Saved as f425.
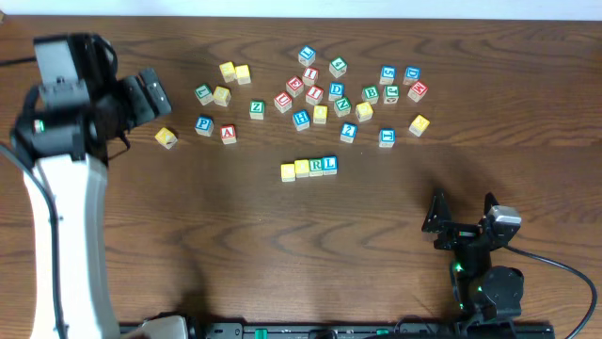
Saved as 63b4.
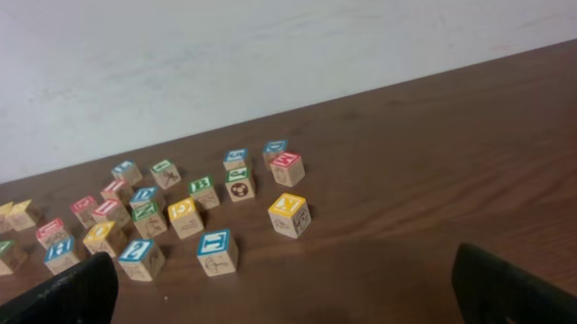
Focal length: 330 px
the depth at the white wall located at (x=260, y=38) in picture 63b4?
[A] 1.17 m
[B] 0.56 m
B
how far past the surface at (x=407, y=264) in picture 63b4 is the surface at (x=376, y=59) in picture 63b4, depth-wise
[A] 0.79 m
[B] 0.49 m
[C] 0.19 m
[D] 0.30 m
D
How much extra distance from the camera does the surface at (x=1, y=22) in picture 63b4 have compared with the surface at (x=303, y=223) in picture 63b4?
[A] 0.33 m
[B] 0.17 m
B
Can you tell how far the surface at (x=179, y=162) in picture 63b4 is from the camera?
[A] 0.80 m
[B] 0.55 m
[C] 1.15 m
B
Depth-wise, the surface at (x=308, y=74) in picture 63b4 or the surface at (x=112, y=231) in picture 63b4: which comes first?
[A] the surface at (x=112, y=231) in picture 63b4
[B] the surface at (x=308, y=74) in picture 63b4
A
